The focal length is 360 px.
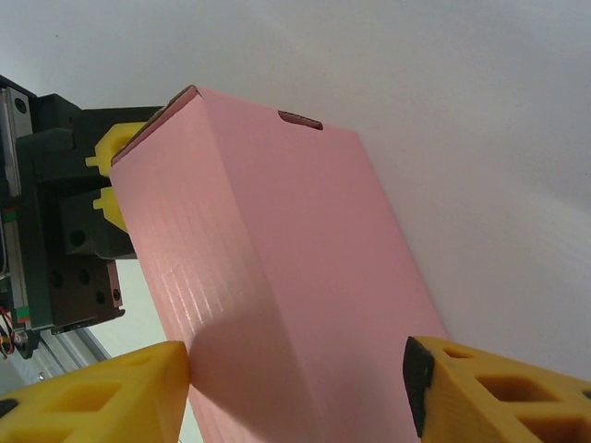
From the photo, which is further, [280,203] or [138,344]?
[138,344]

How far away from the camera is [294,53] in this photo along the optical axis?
17.4 cm

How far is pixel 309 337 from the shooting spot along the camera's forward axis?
86 millimetres

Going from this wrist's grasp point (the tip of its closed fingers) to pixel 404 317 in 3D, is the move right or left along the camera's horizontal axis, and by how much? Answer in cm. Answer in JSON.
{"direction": "right", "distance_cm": 3.8}

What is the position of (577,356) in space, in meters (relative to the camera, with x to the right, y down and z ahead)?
(0.102, 0.049, 0.130)

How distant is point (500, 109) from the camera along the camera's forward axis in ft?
0.434

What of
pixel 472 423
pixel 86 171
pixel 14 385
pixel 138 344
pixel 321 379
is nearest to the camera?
pixel 472 423

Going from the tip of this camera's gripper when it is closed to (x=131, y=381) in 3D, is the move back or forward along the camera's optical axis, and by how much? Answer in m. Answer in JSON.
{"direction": "back", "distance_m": 0.024}

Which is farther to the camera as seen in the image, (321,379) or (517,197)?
(517,197)

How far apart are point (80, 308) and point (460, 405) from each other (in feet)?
0.414

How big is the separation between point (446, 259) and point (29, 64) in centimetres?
37.1

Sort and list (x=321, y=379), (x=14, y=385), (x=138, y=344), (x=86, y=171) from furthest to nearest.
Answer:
1. (x=14, y=385)
2. (x=138, y=344)
3. (x=86, y=171)
4. (x=321, y=379)

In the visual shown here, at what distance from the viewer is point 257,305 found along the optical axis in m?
0.084

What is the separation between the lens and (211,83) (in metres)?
0.205

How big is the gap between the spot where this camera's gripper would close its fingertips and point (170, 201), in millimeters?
54

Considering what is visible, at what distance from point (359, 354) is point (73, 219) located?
0.357 feet

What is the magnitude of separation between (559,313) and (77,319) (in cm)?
17.5

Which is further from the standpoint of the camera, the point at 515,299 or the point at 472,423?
the point at 515,299

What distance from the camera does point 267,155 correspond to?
100 mm

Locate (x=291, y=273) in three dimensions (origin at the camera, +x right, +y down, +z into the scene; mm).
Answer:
(-1, 13, 90)

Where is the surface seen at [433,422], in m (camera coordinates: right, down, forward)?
(0.030, 0.044, 0.078)

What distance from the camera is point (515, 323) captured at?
139 millimetres

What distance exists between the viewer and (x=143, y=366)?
0.076 metres

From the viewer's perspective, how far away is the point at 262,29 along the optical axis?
0.182 metres

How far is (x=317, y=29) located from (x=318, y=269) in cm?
12.2

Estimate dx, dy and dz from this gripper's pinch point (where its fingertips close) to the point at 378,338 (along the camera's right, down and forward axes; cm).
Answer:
(2.4, 0.0, 1.6)

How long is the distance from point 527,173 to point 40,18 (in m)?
0.366
